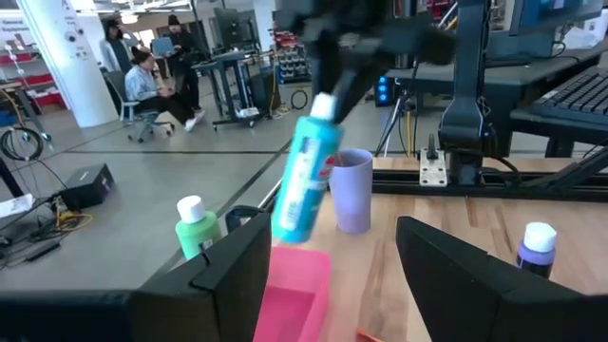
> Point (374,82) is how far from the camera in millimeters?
298 millimetres
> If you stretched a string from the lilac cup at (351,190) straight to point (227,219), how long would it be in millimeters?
254 millimetres
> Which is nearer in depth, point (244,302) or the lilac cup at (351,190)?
point (244,302)
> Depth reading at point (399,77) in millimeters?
1049 millimetres
